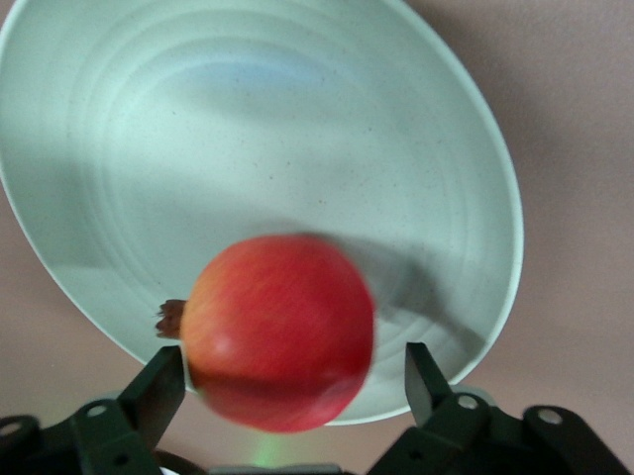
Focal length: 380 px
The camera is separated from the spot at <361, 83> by 123 mm.
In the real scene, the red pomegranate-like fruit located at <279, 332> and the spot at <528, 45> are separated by 116 mm, point to point.
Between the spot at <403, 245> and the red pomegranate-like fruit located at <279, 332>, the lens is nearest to the red pomegranate-like fruit located at <279, 332>.
